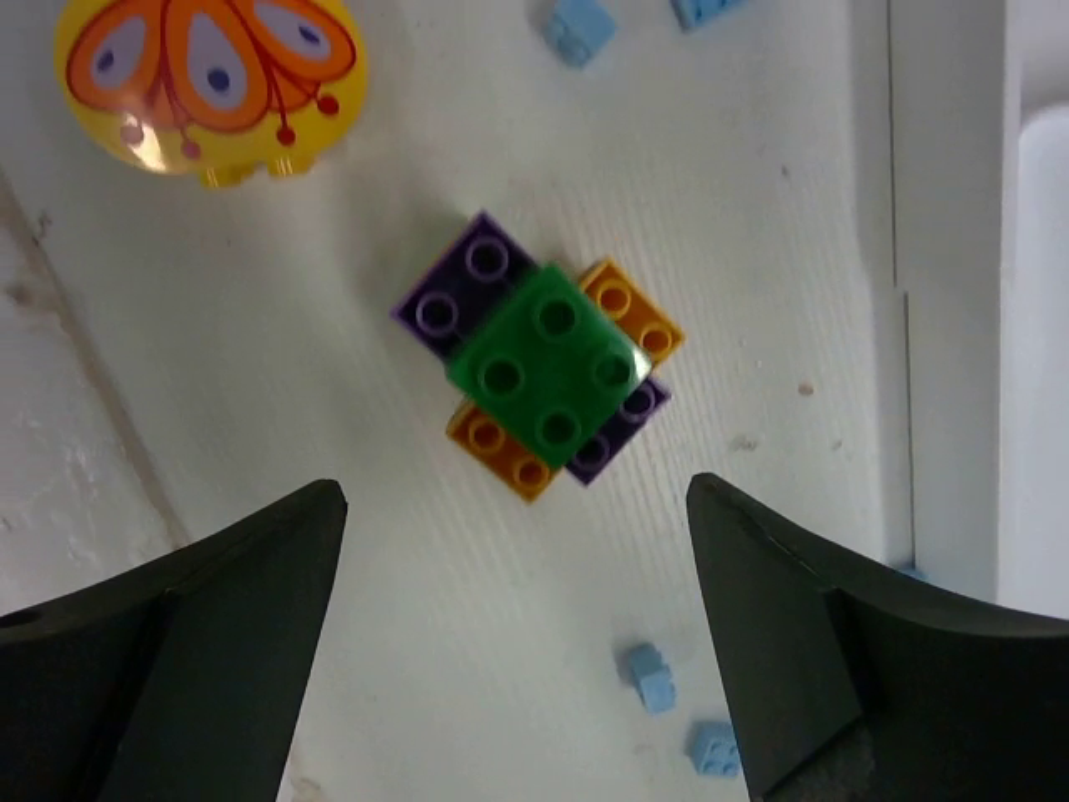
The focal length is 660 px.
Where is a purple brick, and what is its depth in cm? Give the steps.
Position in the image: (485, 266)
Edges: (416, 334), (510, 237)
Apparent size = √((510 - 416)² + (334 - 237)²) = 135 px
Real size ≈ 3.0 cm
Depth = focal length · real size / apparent size = 660 · 3.0 / 135 = 14.7 cm
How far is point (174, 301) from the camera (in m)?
0.179
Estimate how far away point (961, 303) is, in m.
0.190
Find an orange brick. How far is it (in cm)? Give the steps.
Position in the image: (607, 284)
Edges: (591, 269), (672, 352)
Apparent size = √((672 - 591)² + (352 - 269)²) = 116 px
Real size ≈ 3.1 cm
Depth = focal length · real size / apparent size = 660 · 3.1 / 116 = 17.6 cm
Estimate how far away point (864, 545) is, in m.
0.239
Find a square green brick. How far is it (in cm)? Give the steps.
Position in the image: (547, 366)
Edges: (495, 316), (607, 420)
Apparent size = √((607 - 495)² + (420 - 316)²) = 153 px
Real size ≈ 3.1 cm
Depth = focal length · real size / apparent size = 660 · 3.1 / 153 = 13.4 cm
